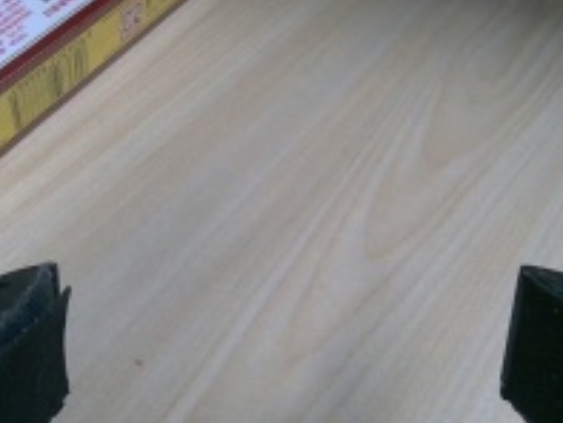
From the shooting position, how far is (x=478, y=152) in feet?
0.684

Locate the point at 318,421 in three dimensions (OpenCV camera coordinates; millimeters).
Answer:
(9, 50, 145)

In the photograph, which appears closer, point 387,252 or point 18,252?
point 18,252

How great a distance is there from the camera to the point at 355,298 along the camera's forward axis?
16.7cm

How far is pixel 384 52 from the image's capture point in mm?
230

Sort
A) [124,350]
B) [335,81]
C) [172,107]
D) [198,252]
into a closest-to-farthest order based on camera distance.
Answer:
[124,350] < [198,252] < [172,107] < [335,81]

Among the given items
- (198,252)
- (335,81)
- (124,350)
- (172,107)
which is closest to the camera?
(124,350)

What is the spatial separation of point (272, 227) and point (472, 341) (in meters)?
0.062

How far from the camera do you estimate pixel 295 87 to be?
0.694 feet

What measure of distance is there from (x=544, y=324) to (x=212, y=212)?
0.340 ft

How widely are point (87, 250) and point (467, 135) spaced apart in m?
0.128

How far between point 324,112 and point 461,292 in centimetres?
7.3

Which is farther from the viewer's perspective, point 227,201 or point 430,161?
point 430,161

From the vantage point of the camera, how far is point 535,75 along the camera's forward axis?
238mm

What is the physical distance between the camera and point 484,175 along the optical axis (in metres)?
0.203

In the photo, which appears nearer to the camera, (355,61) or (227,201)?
(227,201)

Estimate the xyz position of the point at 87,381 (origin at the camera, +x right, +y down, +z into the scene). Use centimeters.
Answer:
(-4.5, 4.0, 13.9)

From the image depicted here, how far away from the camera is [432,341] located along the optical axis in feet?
0.538

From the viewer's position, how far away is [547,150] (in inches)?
8.50

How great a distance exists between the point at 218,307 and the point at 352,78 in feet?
0.333

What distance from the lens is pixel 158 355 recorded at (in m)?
0.147

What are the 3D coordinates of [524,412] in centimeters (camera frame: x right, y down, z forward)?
(3.6, 3.0, 9.3)

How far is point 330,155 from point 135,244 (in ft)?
0.222
